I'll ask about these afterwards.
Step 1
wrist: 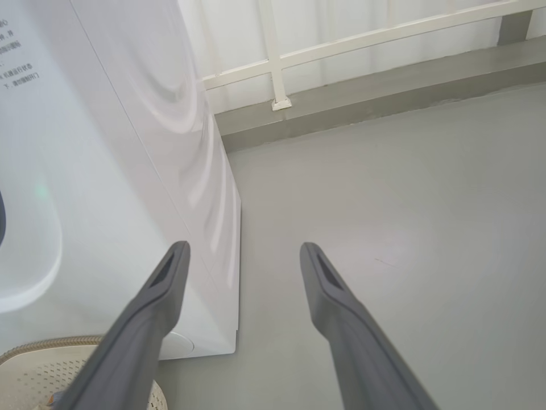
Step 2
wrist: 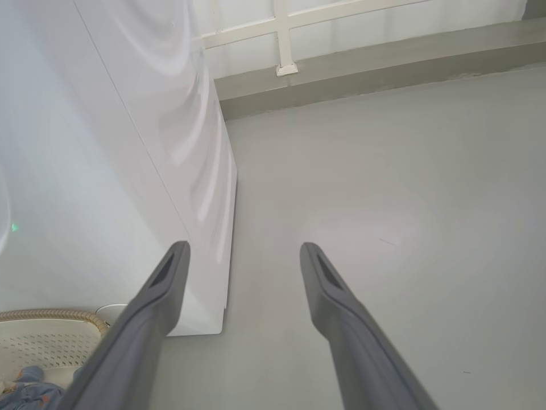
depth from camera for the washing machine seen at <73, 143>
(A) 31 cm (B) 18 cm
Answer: (B) 18 cm
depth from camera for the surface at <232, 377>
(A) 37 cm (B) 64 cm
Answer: (A) 37 cm
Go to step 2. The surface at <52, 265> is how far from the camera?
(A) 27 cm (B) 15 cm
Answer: (A) 27 cm
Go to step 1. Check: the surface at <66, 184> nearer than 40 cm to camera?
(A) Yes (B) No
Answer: (A) Yes
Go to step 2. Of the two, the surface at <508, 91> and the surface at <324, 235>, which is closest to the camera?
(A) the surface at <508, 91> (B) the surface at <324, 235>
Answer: (B) the surface at <324, 235>
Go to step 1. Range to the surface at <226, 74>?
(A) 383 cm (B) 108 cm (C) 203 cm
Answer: (B) 108 cm
